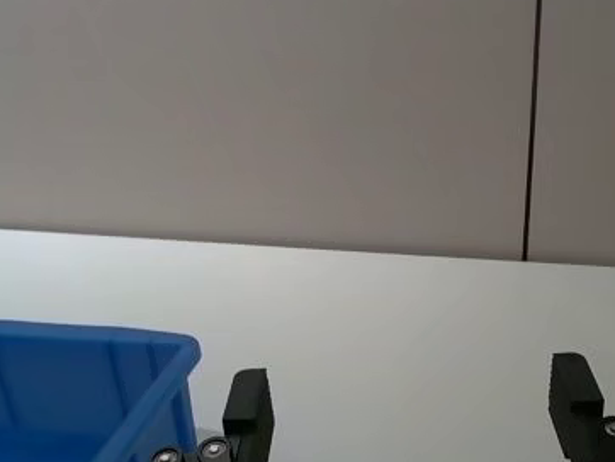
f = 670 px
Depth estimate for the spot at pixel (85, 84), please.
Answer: About 63.1 cm.
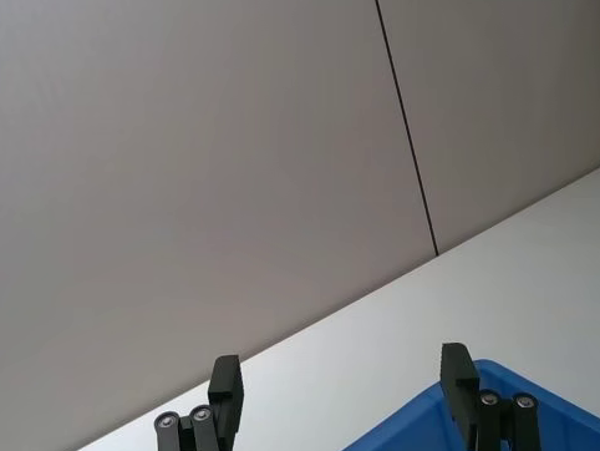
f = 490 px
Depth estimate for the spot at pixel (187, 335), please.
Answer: About 51.4 cm.
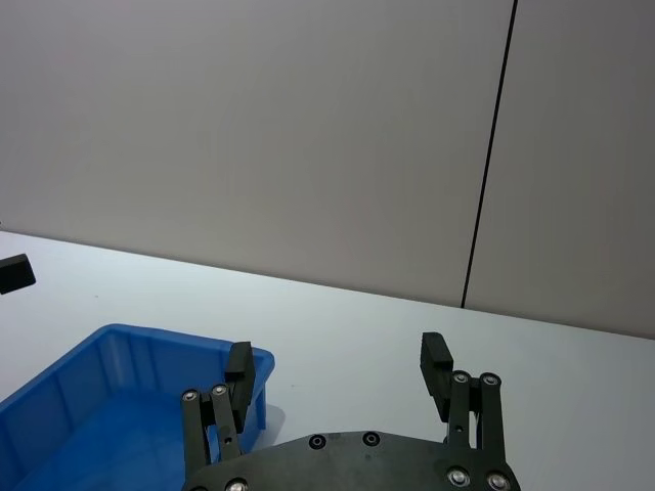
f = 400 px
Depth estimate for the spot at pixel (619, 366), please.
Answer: About 45.7 cm.
